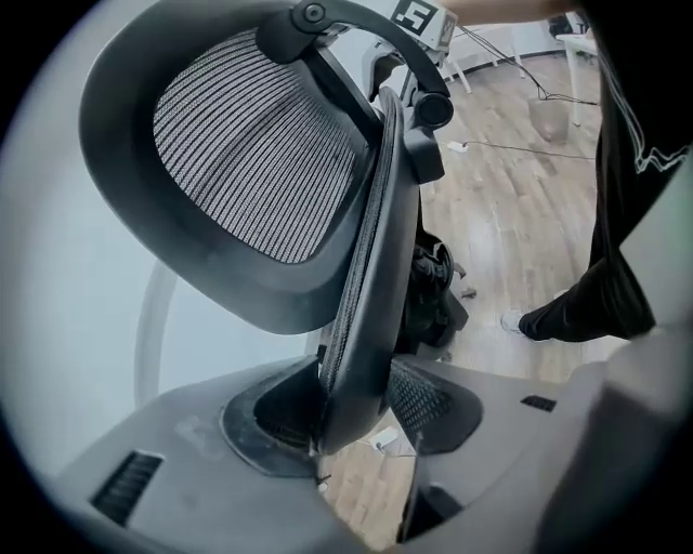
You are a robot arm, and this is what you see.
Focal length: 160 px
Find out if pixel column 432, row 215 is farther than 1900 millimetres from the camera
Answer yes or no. No.
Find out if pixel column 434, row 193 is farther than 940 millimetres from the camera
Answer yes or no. Yes.
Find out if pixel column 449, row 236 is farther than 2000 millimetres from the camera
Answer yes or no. No.
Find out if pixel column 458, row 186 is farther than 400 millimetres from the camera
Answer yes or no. Yes.
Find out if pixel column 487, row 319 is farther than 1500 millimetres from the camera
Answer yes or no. No.
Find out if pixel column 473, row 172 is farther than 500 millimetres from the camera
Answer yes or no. Yes.
